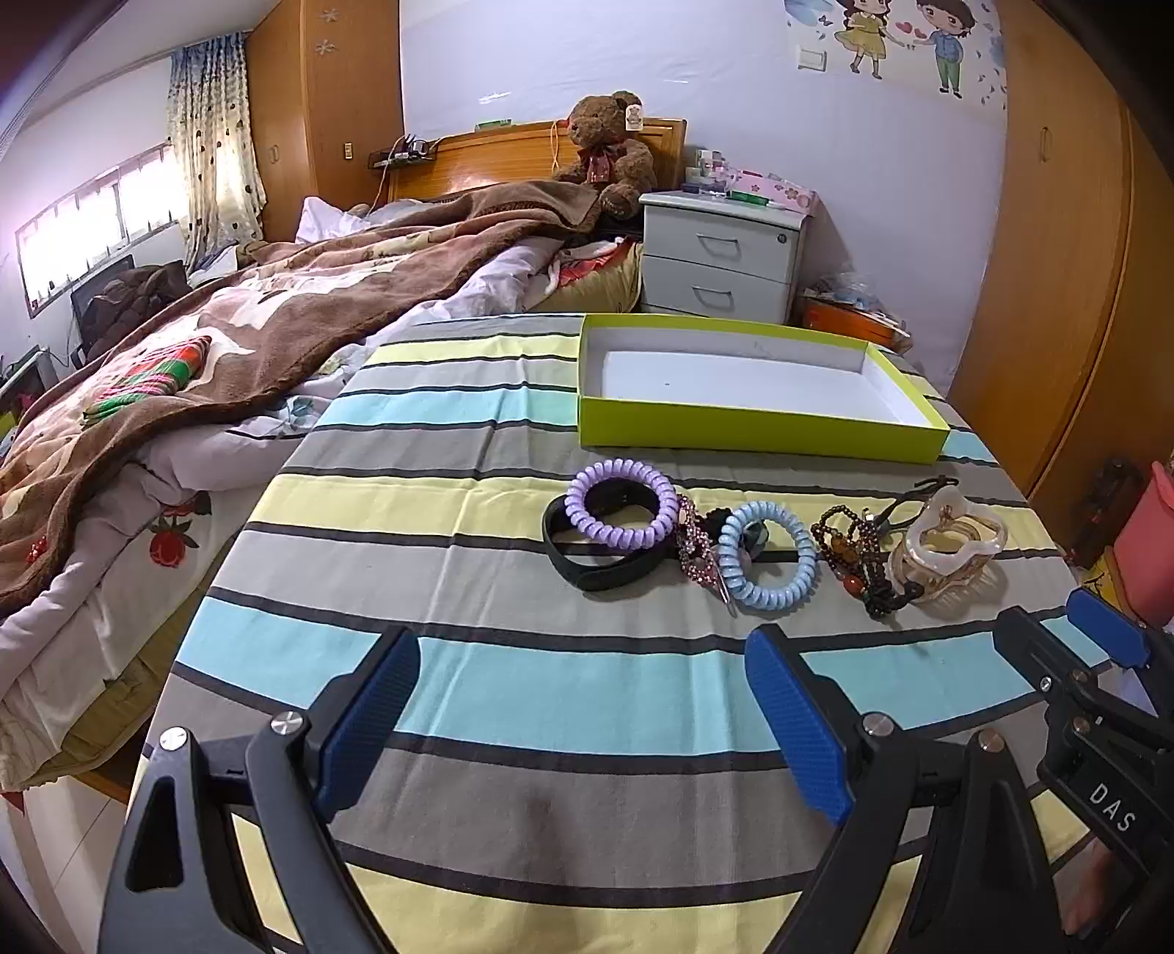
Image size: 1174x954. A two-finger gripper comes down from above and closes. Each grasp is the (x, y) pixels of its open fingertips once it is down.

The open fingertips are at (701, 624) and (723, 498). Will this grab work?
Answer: Yes

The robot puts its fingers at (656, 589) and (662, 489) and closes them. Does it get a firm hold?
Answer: Yes

